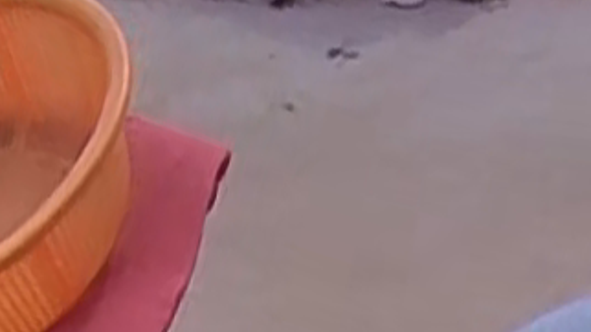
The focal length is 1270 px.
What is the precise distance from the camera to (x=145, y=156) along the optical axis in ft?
2.218

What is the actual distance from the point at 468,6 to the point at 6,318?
3.409 feet

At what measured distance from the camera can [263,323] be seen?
3.788ft

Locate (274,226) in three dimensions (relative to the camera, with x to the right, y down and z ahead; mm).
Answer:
(-24, 69, 1449)

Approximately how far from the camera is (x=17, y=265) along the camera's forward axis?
586mm

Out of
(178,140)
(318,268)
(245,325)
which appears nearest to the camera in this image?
(178,140)

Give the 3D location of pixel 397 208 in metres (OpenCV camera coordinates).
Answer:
(0.108, 0.045, 1.371)

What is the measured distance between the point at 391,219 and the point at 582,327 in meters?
0.875

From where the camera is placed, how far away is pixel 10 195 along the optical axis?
0.684m

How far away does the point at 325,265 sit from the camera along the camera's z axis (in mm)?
1459

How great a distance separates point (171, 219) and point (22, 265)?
3.89 inches

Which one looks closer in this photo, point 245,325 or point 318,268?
point 245,325

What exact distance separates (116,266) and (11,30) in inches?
5.85

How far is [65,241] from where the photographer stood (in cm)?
60.2

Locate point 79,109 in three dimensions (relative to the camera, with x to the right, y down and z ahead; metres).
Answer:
(-0.120, -0.032, 0.702)

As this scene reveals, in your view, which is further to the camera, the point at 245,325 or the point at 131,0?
the point at 131,0

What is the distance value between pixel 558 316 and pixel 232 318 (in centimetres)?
63.8

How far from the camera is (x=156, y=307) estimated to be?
621 millimetres

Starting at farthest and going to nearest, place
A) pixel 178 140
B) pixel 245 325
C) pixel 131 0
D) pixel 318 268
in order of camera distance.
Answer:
pixel 131 0
pixel 318 268
pixel 245 325
pixel 178 140

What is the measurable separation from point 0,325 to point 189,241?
10.9cm

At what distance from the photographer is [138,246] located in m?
0.652

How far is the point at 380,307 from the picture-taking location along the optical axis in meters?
1.486
